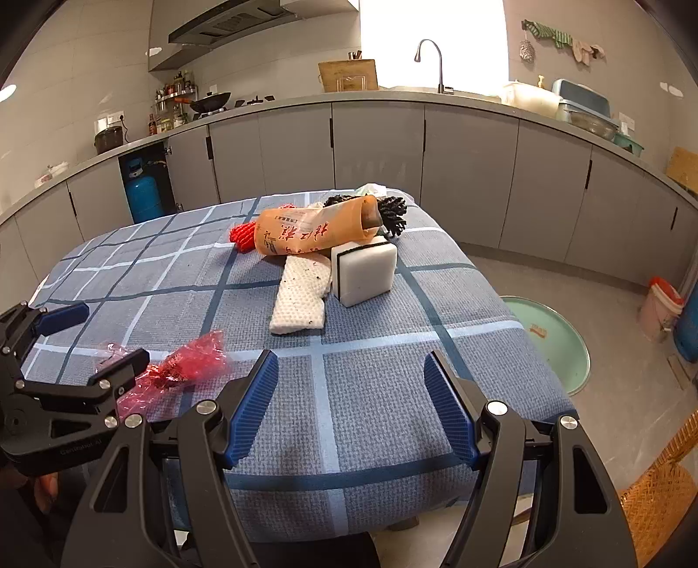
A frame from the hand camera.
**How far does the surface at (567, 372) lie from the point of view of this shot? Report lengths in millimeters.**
approximately 317 millimeters

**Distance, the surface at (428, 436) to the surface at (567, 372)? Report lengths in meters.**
approximately 0.356 meters

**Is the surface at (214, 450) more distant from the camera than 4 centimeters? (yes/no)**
yes

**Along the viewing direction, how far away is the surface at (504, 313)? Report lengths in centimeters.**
approximately 23.2 centimeters

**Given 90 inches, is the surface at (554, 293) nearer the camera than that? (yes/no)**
yes

